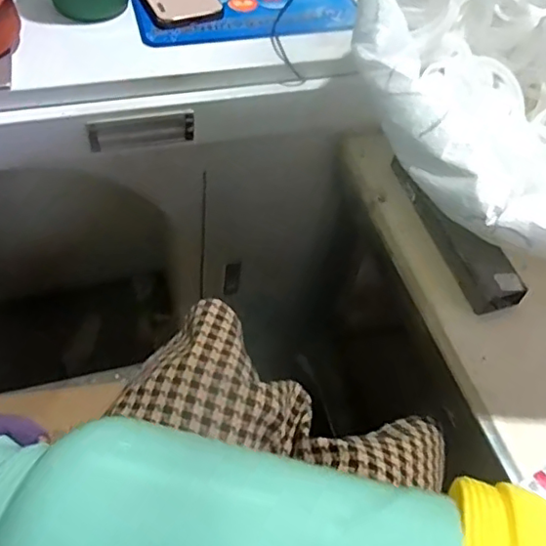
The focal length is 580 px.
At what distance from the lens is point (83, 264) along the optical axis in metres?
1.127

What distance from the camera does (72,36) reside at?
1.925 ft

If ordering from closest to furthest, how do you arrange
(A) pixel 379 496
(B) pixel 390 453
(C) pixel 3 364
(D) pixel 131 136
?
(A) pixel 379 496 → (B) pixel 390 453 → (D) pixel 131 136 → (C) pixel 3 364

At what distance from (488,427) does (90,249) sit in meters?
0.817

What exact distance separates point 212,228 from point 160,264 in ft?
1.566

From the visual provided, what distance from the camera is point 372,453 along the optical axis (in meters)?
0.465

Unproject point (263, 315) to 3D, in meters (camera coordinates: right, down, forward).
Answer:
(-0.016, 0.063, 0.940)

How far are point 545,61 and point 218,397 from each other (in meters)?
0.426

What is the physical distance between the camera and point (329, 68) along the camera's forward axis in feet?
1.959

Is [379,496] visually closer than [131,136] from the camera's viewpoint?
Yes

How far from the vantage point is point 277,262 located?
879mm

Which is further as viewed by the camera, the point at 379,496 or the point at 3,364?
the point at 3,364

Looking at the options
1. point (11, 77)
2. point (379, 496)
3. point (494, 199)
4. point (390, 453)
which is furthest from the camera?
point (11, 77)

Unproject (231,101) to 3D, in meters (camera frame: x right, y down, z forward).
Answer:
(-0.043, -0.182, 0.594)

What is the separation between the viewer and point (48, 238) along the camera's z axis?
3.376 ft

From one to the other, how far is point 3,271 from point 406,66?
32.53 inches

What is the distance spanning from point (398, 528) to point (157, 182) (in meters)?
0.515

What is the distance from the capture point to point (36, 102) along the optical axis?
52.6cm

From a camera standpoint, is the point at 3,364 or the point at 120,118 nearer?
the point at 120,118

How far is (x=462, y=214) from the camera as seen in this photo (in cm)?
39.9

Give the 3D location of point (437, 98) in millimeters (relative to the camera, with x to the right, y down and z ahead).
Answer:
(123, -132, 425)

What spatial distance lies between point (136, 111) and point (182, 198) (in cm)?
17.7

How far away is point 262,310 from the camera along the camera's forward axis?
3.073 feet
